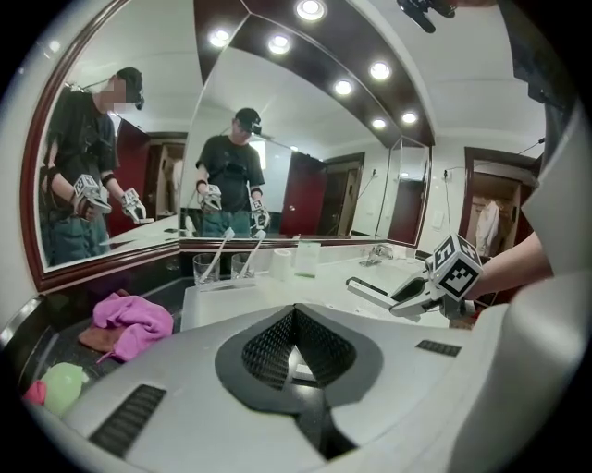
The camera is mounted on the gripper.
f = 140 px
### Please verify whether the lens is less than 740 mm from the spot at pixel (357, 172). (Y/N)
N

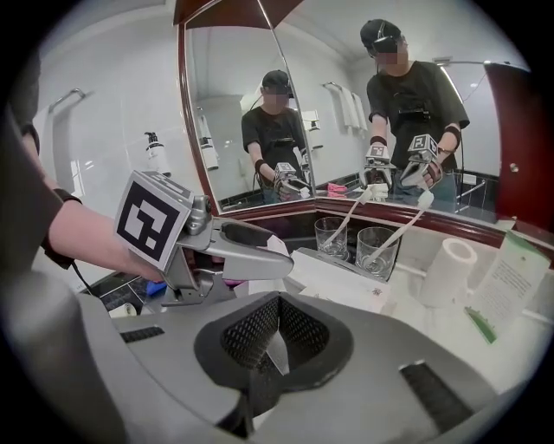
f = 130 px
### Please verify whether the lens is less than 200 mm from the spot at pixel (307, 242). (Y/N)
N

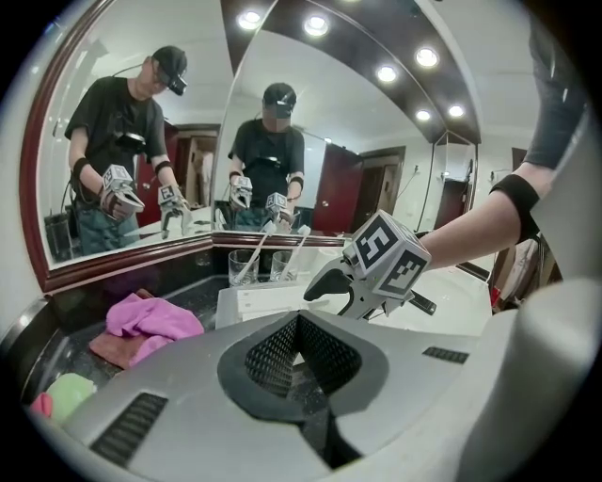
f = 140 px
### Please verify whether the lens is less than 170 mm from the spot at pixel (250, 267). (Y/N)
N

